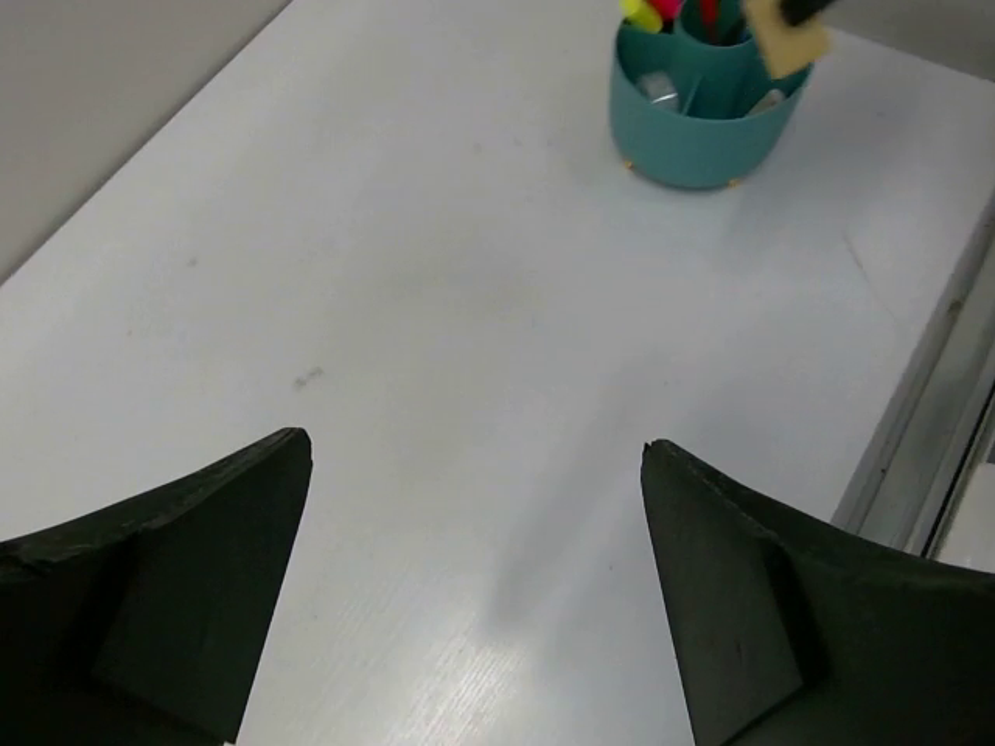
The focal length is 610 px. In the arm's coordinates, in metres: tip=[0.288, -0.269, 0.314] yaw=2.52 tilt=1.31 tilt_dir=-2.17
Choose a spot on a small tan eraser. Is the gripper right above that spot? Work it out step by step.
Small tan eraser: at (789, 47)
Going straight down, the gripper lands at: (530, 582)
Error right in the picture: about 0.113 m
Error up in the picture: about 0.161 m
Picture right, in the arm's axes = (cos(yaw), sin(yaw)) = (cos(2.52), sin(2.52)) = (-0.813, 0.582)
Picture up, in the arm's axes = (-sin(yaw), cos(yaw)) = (-0.582, -0.813)
Move = error right * picture right + error up * picture up = 0.113 * (-0.813, 0.582) + 0.161 * (-0.582, -0.813) = (-0.186, -0.065) m
Target = tip + move = (0.288, -0.269) + (-0.186, -0.065) = (0.102, -0.334) m
Length of the move = sqrt((-0.186)^2 + (-0.065)^2) = 0.197 m
Lined up (within 0.02 m)? 0.197 >= 0.02, so no
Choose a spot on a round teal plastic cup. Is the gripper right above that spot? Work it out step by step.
Round teal plastic cup: at (703, 146)
Going straight down, the gripper lands at: (530, 582)
Error right in the picture: about 0.139 m
Error up in the picture: about 0.302 m
Picture right, in the arm's axes = (cos(yaw), sin(yaw)) = (cos(2.52), sin(2.52)) = (-0.813, 0.582)
Picture up, in the arm's axes = (-sin(yaw), cos(yaw)) = (-0.582, -0.813)
Move = error right * picture right + error up * picture up = 0.139 * (-0.813, 0.582) + 0.302 * (-0.582, -0.813) = (-0.289, -0.165) m
Target = tip + move = (0.288, -0.269) + (-0.289, -0.165) = (-0.001, -0.434) m
Length of the move = sqrt((-0.289)^2 + (-0.165)^2) = 0.333 m
Lined up (within 0.02 m)? 0.333 >= 0.02, so no
